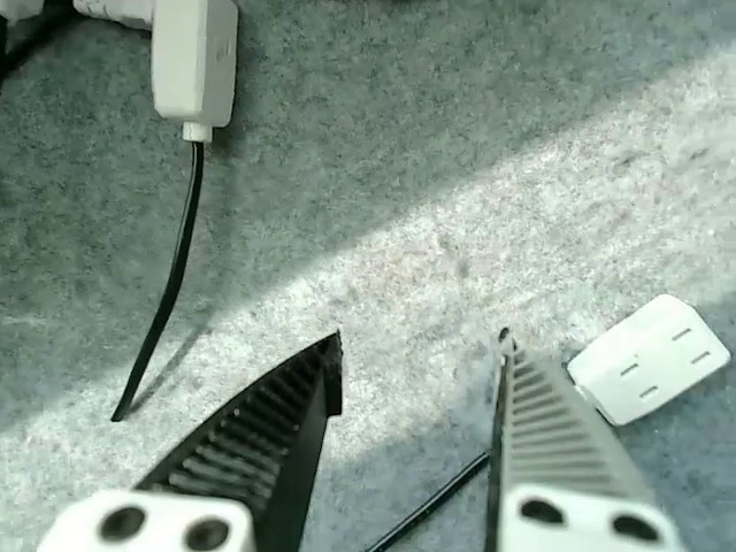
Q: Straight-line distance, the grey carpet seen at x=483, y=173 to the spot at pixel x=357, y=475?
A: 137 millimetres
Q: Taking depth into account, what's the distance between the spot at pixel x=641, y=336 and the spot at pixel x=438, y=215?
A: 87 millimetres
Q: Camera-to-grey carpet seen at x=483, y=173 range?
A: 204 millimetres
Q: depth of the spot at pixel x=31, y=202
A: 218 millimetres
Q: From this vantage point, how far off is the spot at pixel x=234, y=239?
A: 214 millimetres
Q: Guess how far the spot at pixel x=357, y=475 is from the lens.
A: 224 millimetres
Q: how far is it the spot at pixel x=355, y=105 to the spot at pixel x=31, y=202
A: 142 millimetres
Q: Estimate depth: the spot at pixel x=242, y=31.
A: 204 millimetres
